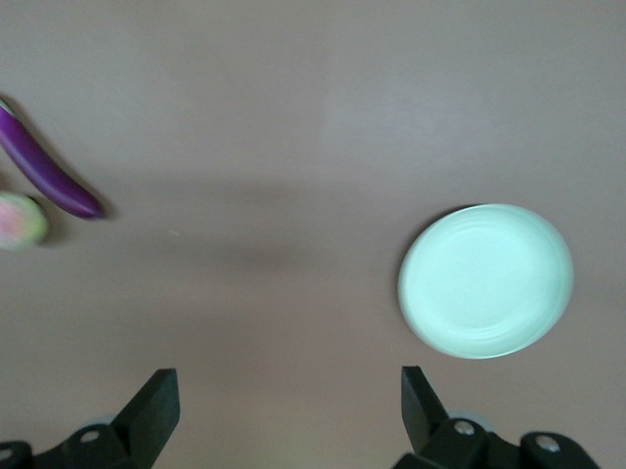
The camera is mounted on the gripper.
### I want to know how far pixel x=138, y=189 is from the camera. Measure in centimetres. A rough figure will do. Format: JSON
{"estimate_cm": 55}

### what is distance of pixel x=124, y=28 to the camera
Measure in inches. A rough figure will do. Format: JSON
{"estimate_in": 20}

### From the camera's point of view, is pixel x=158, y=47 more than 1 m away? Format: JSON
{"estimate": false}

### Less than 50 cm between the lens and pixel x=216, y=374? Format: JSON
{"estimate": false}

